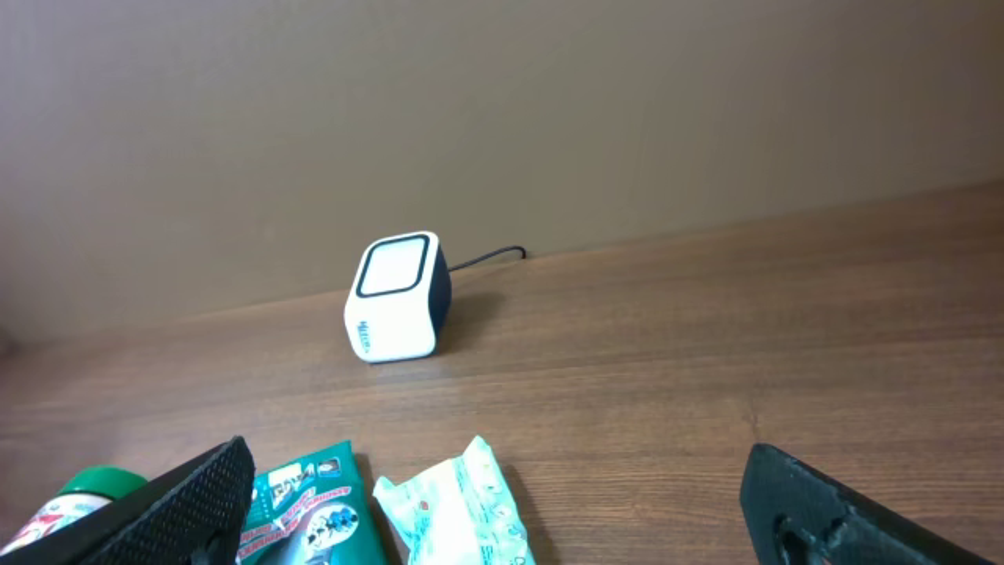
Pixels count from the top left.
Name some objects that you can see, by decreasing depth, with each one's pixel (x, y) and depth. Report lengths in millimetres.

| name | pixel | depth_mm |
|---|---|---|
| white cube speaker | [399, 300] | 482 |
| teal snack bag | [311, 509] | 323 |
| white tissue pack | [461, 510] | 280 |

